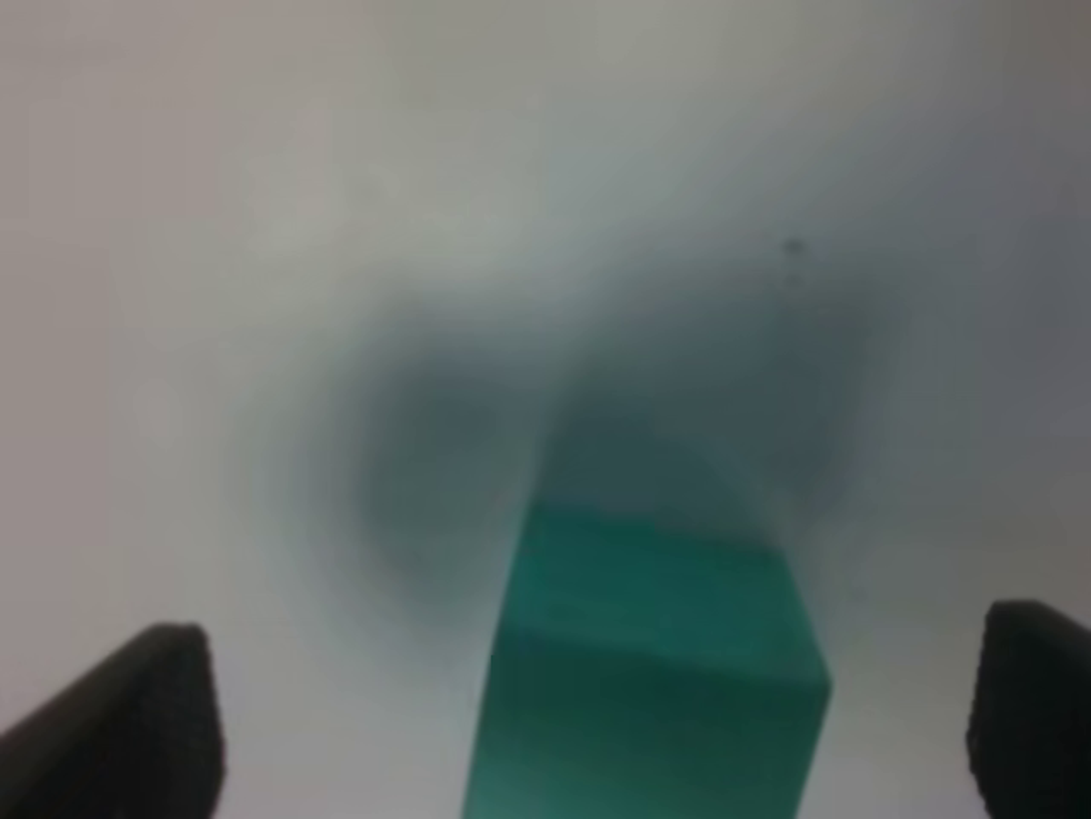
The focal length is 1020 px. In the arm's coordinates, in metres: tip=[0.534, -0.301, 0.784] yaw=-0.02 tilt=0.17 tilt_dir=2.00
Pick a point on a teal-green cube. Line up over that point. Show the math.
Teal-green cube: pixel (650, 685)
Spot straight below the gripper: (581, 679)
Gap right in the picture ≈ 0.007 m
Gap up in the picture ≈ 0.001 m
Picture right, in the arm's axes = (cos(yaw), sin(yaw)) = (cos(-0.02), sin(-0.02)) = (1.000, -0.020)
Picture up, in the arm's axes = (-sin(yaw), cos(yaw)) = (0.020, 1.000)
Move = gap right × picture right + gap up × picture up = 0.007 × (1.000, -0.020) + 0.001 × (0.020, 1.000) = (0.007, 0.001) m
Goal = tip + move = (0.534, -0.301) + (0.007, 0.001) = (0.541, -0.300) m
Distance to move = √(0.007² + 0.001²) = 0.007 m
Lined up before the move (within 0.02 m)? 0.007 < 0.02, so yes
